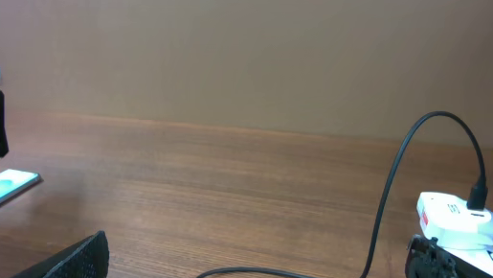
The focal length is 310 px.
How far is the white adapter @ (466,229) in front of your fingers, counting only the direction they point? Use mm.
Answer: Counting only the direction the gripper points, the white adapter @ (466,229) is ahead of the jaw tips by 165 mm.
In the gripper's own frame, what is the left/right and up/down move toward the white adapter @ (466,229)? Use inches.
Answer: The sideways and vertical offset from the gripper's axis to the white adapter @ (466,229) is 7.9 in right and 5.3 in down.
